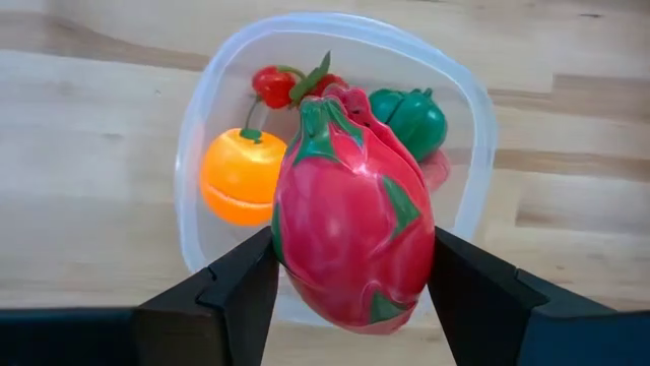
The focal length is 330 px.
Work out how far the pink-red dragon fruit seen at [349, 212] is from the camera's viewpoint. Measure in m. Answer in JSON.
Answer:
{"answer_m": 0.082}
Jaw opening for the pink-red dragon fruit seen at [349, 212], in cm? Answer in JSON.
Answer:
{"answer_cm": 4.4}
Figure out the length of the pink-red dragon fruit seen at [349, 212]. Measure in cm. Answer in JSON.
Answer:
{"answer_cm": 6.3}
